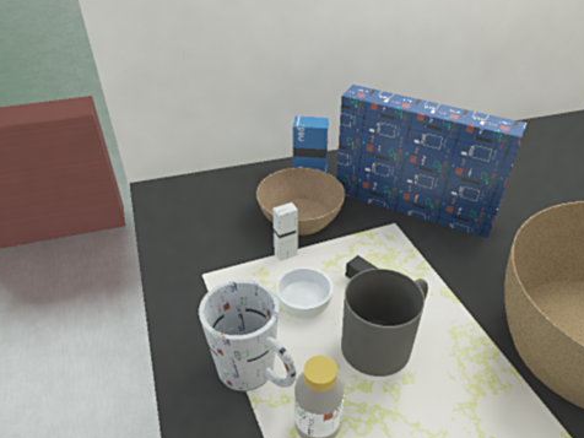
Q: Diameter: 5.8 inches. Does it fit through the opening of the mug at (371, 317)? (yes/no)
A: No.
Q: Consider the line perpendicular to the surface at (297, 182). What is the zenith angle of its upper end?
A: Around 64 degrees.
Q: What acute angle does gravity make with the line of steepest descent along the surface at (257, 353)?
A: Around 5 degrees.
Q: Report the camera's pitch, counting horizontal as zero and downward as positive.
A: Around 39 degrees.
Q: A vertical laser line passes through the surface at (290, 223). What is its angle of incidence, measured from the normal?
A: Around 90 degrees.
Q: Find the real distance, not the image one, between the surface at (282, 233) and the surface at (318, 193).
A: Around 5.7 inches.
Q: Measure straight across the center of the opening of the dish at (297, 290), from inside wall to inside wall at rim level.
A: Around 2.5 inches.
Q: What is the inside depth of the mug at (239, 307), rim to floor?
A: Around 3.8 inches.
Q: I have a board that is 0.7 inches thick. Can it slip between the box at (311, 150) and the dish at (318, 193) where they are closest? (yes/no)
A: Yes.
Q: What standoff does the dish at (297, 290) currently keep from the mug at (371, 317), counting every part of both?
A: Around 1.4 inches.
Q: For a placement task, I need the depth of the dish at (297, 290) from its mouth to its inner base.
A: Around 0.8 inches.
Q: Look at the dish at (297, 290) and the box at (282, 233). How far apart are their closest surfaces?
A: Around 1.6 inches.
